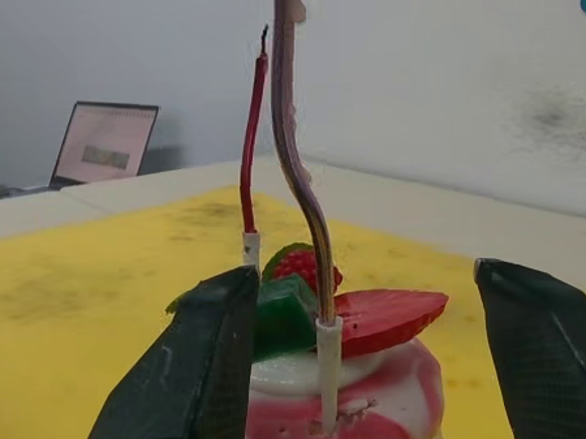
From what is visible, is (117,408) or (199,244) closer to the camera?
(117,408)

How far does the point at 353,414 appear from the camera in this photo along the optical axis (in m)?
0.11

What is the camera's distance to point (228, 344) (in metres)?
0.07

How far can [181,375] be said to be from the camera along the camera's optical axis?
6.5 centimetres

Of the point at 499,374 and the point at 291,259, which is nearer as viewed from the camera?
the point at 499,374

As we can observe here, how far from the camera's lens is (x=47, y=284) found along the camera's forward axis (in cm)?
34.6

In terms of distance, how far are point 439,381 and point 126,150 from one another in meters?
1.14

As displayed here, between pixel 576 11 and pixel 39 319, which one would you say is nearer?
pixel 39 319

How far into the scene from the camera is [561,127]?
581 mm

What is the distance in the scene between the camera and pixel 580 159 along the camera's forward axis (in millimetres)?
571

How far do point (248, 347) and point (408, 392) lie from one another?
0.05 metres

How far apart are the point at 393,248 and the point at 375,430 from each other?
1.042 ft

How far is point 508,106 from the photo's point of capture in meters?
0.63

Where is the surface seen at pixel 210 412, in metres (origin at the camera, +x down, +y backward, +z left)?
(0.024, -0.063, 0.010)

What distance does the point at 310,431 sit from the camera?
4.36 inches

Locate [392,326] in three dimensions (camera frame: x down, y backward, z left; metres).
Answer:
(0.026, -0.120, -0.024)

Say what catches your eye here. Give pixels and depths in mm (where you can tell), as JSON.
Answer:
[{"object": "darker candle", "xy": [284, 111], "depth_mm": 87}, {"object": "reddish candle", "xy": [250, 137]}]

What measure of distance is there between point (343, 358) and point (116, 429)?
0.07 meters
